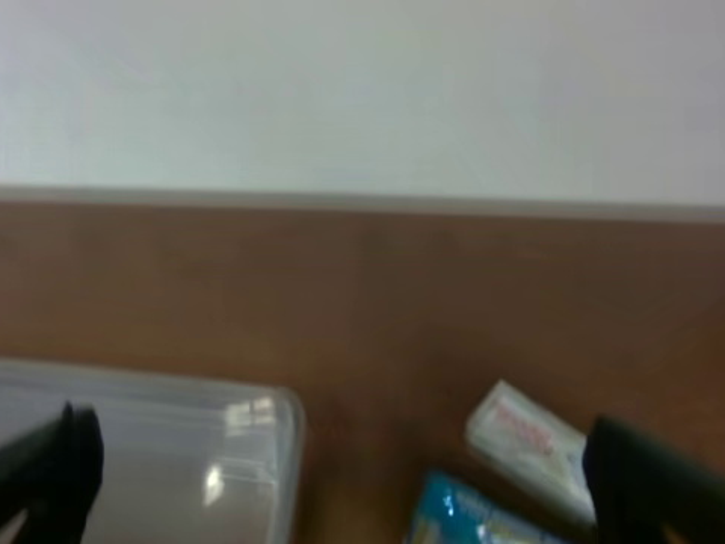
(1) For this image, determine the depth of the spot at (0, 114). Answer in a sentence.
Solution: Relative to the camera, the spot at (0, 114) sits at a depth of 568 mm.
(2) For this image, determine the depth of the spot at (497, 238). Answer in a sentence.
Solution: Relative to the camera, the spot at (497, 238) sits at a depth of 606 mm.
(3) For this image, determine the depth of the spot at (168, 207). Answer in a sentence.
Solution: Relative to the camera, the spot at (168, 207) sits at a depth of 630 mm.
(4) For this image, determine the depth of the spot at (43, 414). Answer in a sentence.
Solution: Relative to the camera, the spot at (43, 414) sits at a depth of 360 mm.
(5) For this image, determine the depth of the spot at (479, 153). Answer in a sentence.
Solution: Relative to the camera, the spot at (479, 153) sits at a depth of 596 mm.
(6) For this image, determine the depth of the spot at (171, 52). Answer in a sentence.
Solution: Relative to the camera, the spot at (171, 52) sits at a depth of 513 mm.
